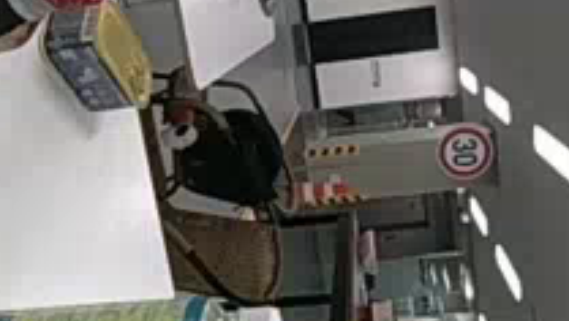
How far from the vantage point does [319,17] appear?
7.80 meters

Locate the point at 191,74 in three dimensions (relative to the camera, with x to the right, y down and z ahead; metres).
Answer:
(-0.194, -0.182, 1.239)

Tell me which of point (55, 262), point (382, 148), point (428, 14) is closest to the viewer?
point (55, 262)

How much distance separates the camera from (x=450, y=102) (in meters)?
8.04

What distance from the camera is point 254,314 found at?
30.7cm

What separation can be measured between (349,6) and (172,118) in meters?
6.31

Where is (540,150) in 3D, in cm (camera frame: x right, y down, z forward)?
(236.4, -9.3, 542.5)

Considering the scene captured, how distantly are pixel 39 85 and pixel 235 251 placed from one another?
1.26 m

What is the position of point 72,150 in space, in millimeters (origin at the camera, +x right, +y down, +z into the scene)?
(-174, -8, 487)

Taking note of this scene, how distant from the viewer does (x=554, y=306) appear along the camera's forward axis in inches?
221.73

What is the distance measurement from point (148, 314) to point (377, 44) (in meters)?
7.86

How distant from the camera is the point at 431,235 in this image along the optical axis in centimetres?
841.4

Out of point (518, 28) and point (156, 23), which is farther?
point (518, 28)

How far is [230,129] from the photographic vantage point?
5.698 feet

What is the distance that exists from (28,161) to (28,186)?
0.058 feet

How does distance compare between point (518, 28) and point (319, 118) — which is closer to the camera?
point (518, 28)

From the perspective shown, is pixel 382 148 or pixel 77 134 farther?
pixel 382 148

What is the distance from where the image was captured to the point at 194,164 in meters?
1.85

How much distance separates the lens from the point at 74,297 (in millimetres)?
476

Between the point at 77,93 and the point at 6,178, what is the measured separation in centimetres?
11.2

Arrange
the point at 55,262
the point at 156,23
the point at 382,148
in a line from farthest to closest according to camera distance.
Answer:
the point at 382,148 > the point at 156,23 > the point at 55,262

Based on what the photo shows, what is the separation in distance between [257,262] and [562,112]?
3995mm

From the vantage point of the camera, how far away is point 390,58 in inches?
311.77
